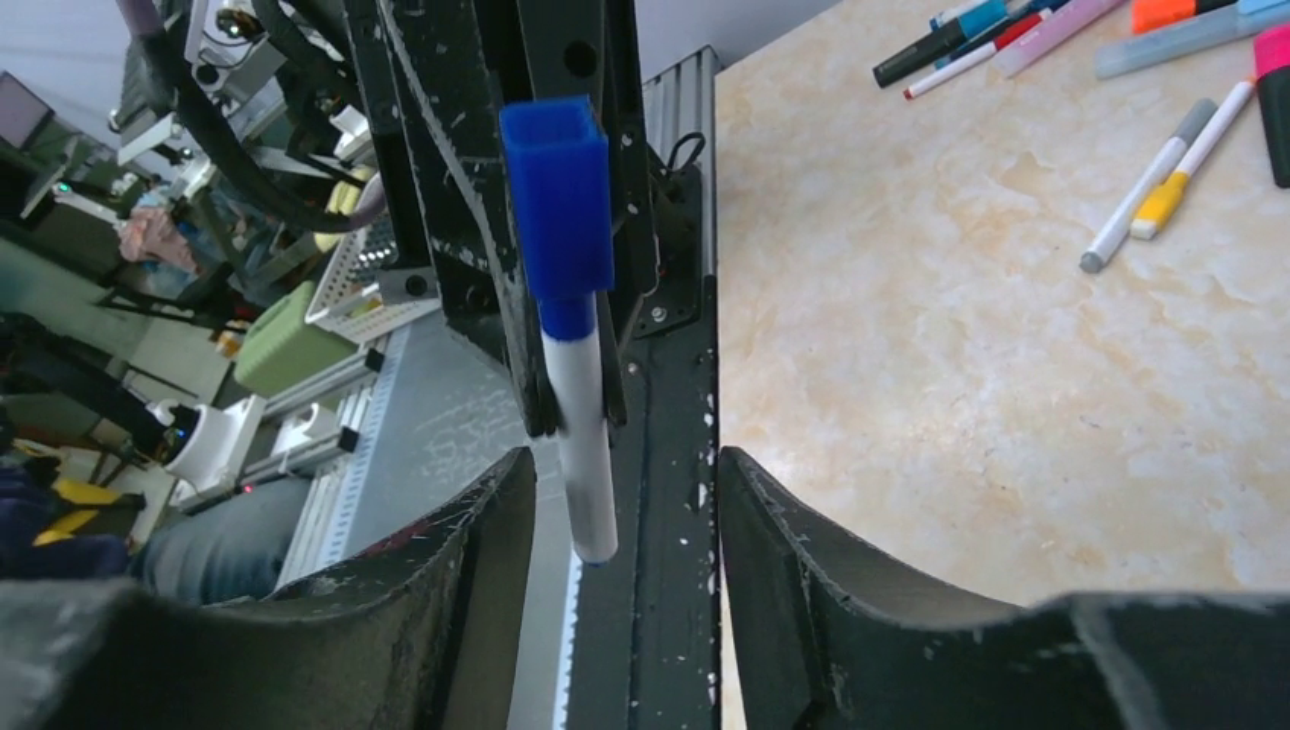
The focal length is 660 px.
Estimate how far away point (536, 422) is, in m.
0.112
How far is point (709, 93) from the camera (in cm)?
72.9
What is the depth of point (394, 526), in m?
0.678
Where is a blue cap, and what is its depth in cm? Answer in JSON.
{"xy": [552, 137], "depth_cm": 7.8}
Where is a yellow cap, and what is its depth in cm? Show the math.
Position in the image: (1162, 204)
Endpoints: (1137, 236), (1184, 173)
Size in the image = sqrt((1184 - 1137)^2 + (236 - 173)^2) = 79 px
Real size ≈ 4.5 cm
Depth = focal length * real size / size in the image = 660 * 4.5 / 79 = 37.6 cm
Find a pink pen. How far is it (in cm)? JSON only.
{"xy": [1018, 52], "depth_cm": 48.1}
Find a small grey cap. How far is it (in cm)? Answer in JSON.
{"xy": [1197, 117], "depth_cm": 38.5}
